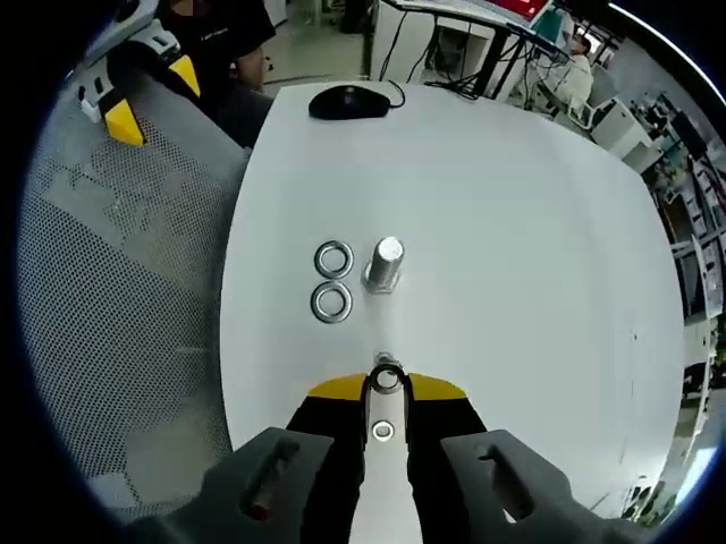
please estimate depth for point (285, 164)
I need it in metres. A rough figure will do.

Estimated at 0.25 metres.

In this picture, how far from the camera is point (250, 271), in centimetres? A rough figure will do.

It's roughly 21 centimetres from the lens.

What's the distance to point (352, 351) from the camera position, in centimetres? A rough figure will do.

19 centimetres from the camera.

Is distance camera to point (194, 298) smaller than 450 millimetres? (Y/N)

Y

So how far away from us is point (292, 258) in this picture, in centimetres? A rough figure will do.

It's 21 centimetres away.

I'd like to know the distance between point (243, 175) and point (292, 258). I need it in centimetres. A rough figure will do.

Just about 15 centimetres.

